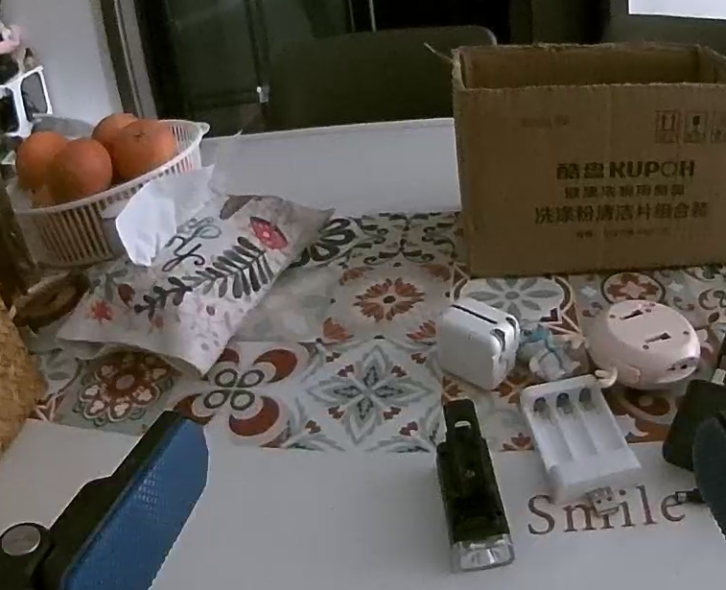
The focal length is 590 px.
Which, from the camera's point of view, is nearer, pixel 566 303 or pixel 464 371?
pixel 464 371

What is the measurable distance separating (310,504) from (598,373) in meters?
0.173

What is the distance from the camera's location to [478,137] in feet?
1.212

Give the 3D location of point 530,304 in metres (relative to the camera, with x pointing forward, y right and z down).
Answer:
(0.411, 0.120, 0.008)

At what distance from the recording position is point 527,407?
31.7cm

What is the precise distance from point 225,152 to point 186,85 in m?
1.188

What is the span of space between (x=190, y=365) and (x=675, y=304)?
334mm

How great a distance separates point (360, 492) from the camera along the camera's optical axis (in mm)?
305

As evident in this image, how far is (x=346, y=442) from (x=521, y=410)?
102mm

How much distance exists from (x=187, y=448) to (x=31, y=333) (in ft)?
1.393

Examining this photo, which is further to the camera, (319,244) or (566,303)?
(319,244)

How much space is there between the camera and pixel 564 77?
0.462 m

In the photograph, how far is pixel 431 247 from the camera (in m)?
0.501

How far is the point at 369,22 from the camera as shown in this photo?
1.588 metres

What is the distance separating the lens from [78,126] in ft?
5.552

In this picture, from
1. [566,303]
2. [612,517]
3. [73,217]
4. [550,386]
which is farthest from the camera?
[73,217]

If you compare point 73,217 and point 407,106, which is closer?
point 73,217

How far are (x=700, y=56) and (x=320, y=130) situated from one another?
1.738ft

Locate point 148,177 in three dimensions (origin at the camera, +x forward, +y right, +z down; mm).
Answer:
(548, -214, -110)

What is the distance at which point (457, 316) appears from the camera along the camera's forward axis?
0.343 m

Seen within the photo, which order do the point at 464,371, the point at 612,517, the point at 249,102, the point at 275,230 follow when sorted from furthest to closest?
the point at 249,102 > the point at 275,230 > the point at 464,371 > the point at 612,517

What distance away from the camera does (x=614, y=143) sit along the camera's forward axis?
1.171ft

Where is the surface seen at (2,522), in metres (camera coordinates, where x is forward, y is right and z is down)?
(0.307, -0.235, 0.147)
